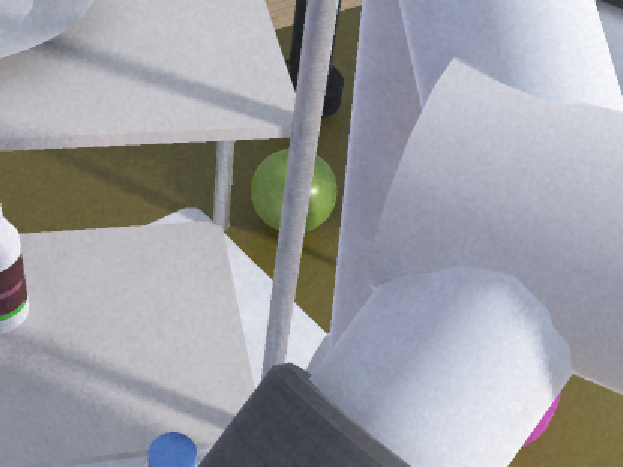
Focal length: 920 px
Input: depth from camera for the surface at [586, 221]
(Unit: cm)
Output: 20.7cm.
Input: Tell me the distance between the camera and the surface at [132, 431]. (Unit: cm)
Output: 69.9cm.
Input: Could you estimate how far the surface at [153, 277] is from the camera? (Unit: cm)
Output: 81.1cm.
